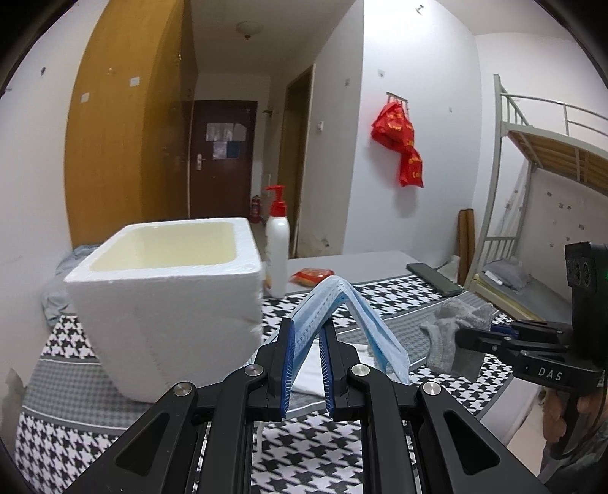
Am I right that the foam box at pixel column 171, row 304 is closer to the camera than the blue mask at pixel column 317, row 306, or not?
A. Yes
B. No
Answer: B
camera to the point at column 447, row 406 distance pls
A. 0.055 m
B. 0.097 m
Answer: A
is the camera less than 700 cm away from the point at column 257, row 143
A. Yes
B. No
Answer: A
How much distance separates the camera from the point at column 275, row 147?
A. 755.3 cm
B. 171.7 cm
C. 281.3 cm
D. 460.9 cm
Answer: C
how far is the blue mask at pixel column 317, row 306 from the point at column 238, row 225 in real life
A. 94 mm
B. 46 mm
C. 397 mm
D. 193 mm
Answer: D
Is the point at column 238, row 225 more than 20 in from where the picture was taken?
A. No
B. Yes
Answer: A
